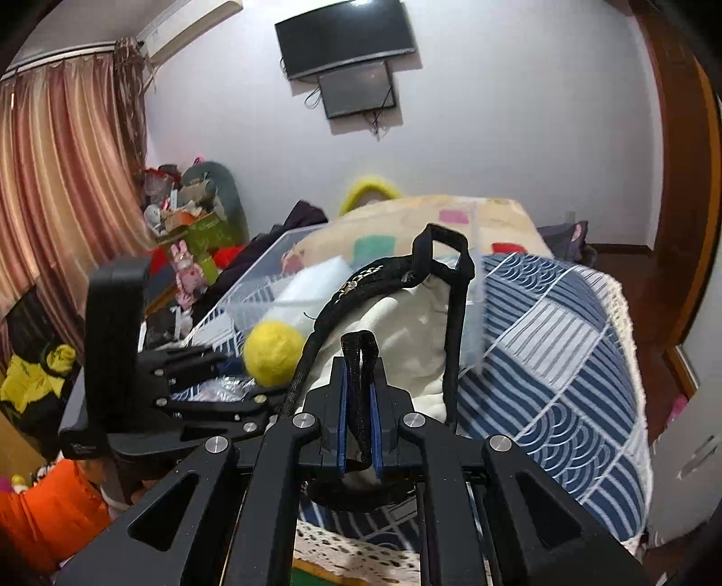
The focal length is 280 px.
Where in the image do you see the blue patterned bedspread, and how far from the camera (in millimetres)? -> column 554, row 360, 177 millimetres
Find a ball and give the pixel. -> column 272, row 354
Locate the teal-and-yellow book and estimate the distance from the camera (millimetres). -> I can't find the teal-and-yellow book in this picture.
